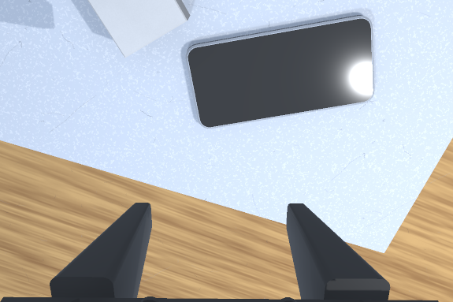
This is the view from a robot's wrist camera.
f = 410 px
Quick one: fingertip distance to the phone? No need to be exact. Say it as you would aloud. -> nineteen centimetres
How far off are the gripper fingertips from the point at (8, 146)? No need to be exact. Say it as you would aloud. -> twenty-seven centimetres
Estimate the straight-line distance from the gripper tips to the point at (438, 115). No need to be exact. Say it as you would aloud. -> twenty-seven centimetres
